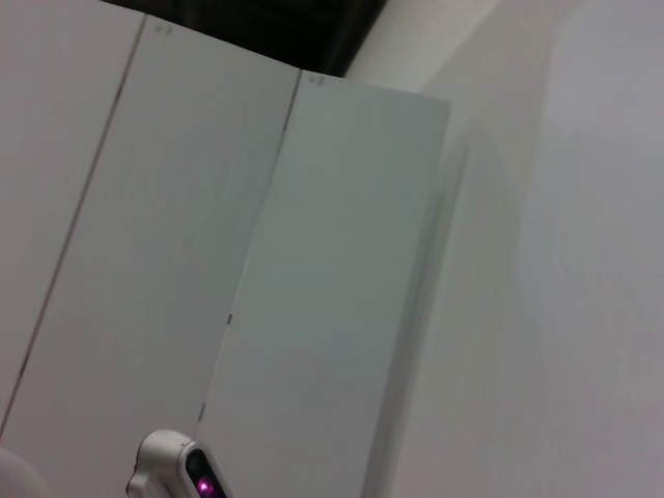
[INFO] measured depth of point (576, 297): 78 centimetres
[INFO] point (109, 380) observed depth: 134 centimetres
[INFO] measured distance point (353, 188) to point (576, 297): 70 centimetres
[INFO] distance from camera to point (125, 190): 143 centimetres
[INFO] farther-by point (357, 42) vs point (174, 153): 147 centimetres
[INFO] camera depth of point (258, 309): 138 centimetres
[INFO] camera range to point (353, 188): 140 centimetres
